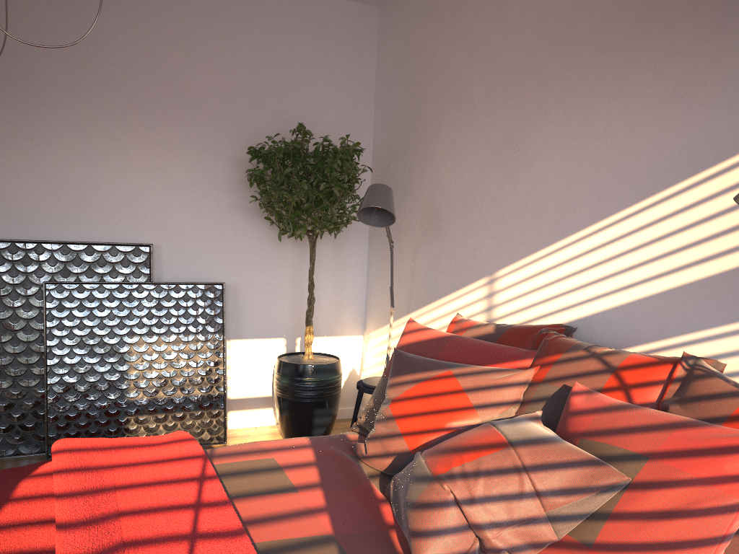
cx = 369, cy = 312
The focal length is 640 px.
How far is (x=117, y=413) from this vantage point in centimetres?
378

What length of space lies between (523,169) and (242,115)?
197 cm

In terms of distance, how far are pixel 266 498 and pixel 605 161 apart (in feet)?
6.04

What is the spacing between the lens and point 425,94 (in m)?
3.86

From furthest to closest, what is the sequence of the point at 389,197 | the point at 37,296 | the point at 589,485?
the point at 37,296, the point at 389,197, the point at 589,485

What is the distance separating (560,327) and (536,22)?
1430 millimetres

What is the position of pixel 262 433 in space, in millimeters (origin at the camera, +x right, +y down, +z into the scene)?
(-717, 815, 4274)

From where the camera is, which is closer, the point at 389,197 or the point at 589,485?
the point at 589,485

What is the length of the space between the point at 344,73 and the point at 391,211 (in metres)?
1.77

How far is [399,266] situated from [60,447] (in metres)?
2.53

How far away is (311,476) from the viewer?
85.8 inches

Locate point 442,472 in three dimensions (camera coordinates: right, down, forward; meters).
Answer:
(0.20, 0.44, 1.77)

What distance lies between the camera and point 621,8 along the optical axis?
2.50 metres

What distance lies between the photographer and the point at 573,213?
2.75 metres

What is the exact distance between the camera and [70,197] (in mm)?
3750

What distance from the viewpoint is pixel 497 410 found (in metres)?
2.28

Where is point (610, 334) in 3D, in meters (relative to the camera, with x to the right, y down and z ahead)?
(0.97, 0.09, 2.57)

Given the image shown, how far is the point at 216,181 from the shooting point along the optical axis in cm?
410

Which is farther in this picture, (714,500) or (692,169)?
(692,169)

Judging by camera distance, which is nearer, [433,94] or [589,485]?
[589,485]

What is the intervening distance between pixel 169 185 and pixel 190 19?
101cm

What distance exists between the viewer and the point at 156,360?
3.87m

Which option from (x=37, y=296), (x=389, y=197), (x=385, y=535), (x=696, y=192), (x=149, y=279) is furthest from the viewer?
(x=149, y=279)
